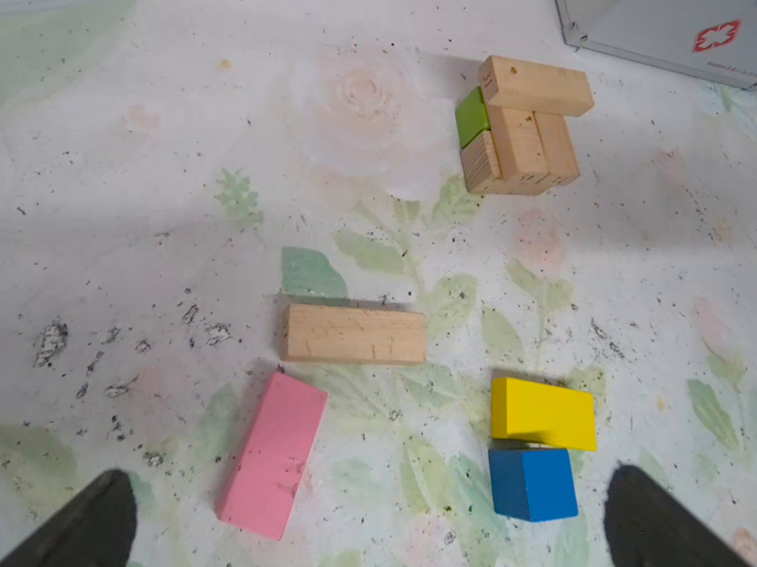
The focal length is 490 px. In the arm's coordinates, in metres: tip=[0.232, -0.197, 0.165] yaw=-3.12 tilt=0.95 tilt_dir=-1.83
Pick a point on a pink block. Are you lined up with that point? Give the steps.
Pink block: at (258, 500)
Going straight down, the gripper lands at: (256, 481)
Error right in the image ≈ 0.002 m
Error up in the image ≈ -0.007 m
Image right, in the arm's axes = (cos(yaw), sin(yaw)) = (cos(-3.12), sin(-3.12)) = (-1.000, -0.022)
Image up, in the arm's axes = (-sin(yaw), cos(yaw)) = (0.022, -1.000)
Move = error right × image right + error up × image up = 0.002 × (-1.000, -0.022) + (-0.007) × (0.022, -1.000) = (-0.002, 0.007) m
Target = tip + move = (0.232, -0.197) + (-0.002, 0.007) = (0.230, -0.190) m
Distance to move = √((-0.002)² + 0.007²) = 0.007 m
Lined up (within 0.02 m)? 0.007 < 0.02, so yes
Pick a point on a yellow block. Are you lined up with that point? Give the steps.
Yellow block: at (537, 413)
Going straight down, the gripper lands at: (256, 481)
Error right in the image ≈ 0.152 m
Error up in the image ≈ 0.029 m
Image right, in the arm's axes = (cos(yaw), sin(yaw)) = (cos(-3.12), sin(-3.12)) = (-1.000, -0.022)
Image up, in the arm's axes = (-sin(yaw), cos(yaw)) = (0.022, -1.000)
Move = error right × image right + error up × image up = 0.152 × (-1.000, -0.022) + 0.029 × (0.022, -1.000) = (-0.151, -0.032) m
Target = tip + move = (0.232, -0.197) + (-0.151, -0.032) = (0.081, -0.229) m
Distance to move = √((-0.151)² + (-0.032)²) = 0.154 m
Lined up (within 0.02 m)? 0.154 ≥ 0.02, so no
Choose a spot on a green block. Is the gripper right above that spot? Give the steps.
Green block: at (470, 113)
Going straight down, the gripper lands at: (256, 481)
Error right in the image ≈ 0.122 m
Error up in the image ≈ 0.206 m
Image right, in the arm's axes = (cos(yaw), sin(yaw)) = (cos(-3.12), sin(-3.12)) = (-1.000, -0.022)
Image up, in the arm's axes = (-sin(yaw), cos(yaw)) = (0.022, -1.000)
Move = error right × image right + error up × image up = 0.122 × (-1.000, -0.022) + 0.206 × (0.022, -1.000) = (-0.117, -0.209) m
Target = tip + move = (0.232, -0.197) + (-0.117, -0.209) = (0.115, -0.406) m
Distance to move = √((-0.117)² + (-0.209)²) = 0.240 m
Lined up (within 0.02 m)? 0.240 ≥ 0.02, so no
